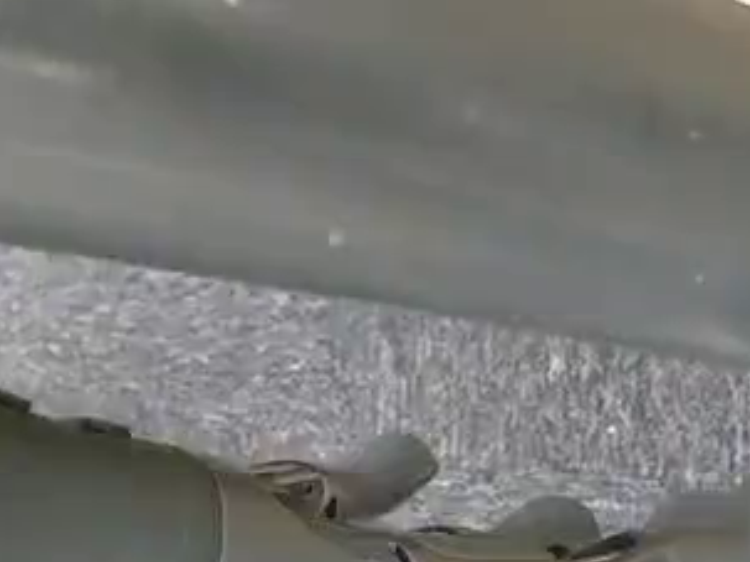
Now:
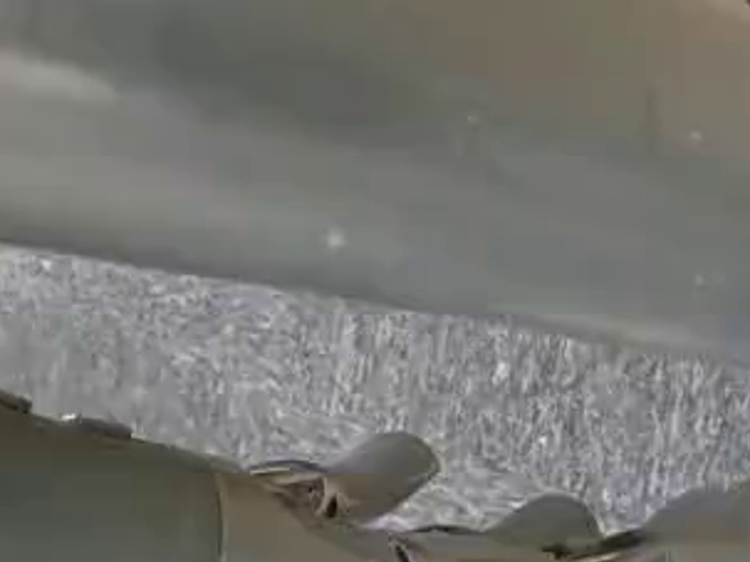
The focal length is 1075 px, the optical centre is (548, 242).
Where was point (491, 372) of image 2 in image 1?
[545, 367]
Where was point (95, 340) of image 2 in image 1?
[114, 416]
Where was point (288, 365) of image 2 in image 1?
[325, 403]
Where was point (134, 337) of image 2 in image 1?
[156, 405]
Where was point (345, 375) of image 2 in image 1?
[387, 401]
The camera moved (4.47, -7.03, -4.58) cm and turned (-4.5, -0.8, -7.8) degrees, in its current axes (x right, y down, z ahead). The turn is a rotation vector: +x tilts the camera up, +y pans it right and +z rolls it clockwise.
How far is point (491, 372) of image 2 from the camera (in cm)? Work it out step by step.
Match in image 1: (545, 367)
Lens distortion: small
With the camera's turn undone = (545, 367) rotated by (4.5, 0.8, 7.8) degrees = (549, 282)
Parallax in y = 282 - 372 = -90 px
Pixels from centre = 282 - 242 = 40 px
Depth = (focal length × move down - pixels from centre × move ahead) / parallax = (1075 × (-7.03) - 40 × (-4.58)) / (-90) = (-7557.25 - (-183.2)) / (-90) = -7374.05 / (-90) = 81.9 cm
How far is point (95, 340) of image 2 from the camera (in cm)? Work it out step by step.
Match in image 1: (114, 416)
Lens distortion: small
With the camera's turn undone = (114, 416) rotated by (4.5, 0.8, 7.8) degrees = (121, 271)
Parallax in y = 271 - 340 = -69 px
Pixels from centre = 271 - 242 = 29 px
Depth = (focal length × move down - pixels from centre × move ahead) / parallax = (1075 × (-7.03) - 29 × (-4.58)) / (-69) = (-7557.25 - (-132.82)) / (-69) = -7424.43 / (-69) = 107.6 cm
